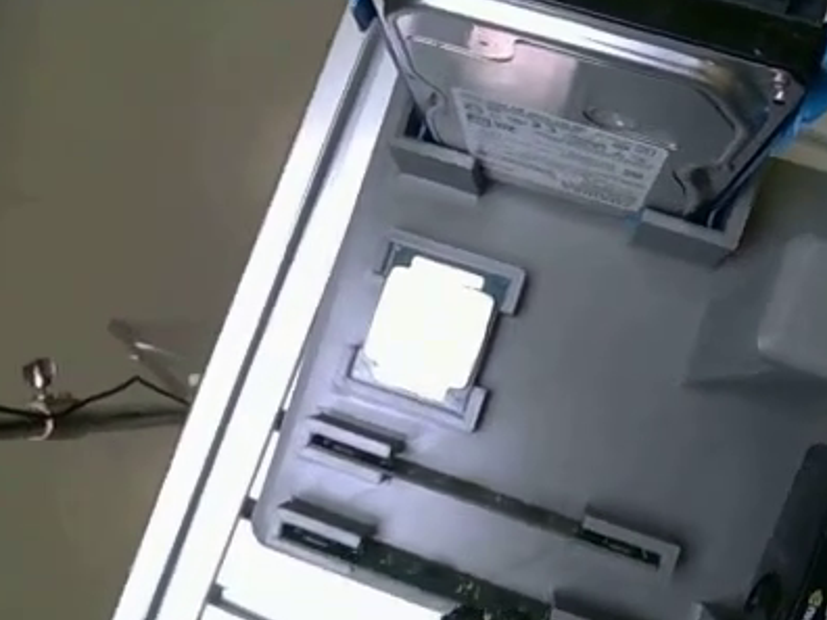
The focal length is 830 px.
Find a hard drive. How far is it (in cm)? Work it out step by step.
Position in the image: (617, 78)
Edge pixels: (374, 7), (792, 117)
Apparent span = √((792 - 374)² + (117 - 7)²) = 432 px
Actual span ≈ 9.8 cm
Distance = focal length · actual span / apparent span = 830 · 9.8 / 432 = 18.8 cm
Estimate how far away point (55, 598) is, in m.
1.236
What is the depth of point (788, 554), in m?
0.257
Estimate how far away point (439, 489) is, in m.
0.304
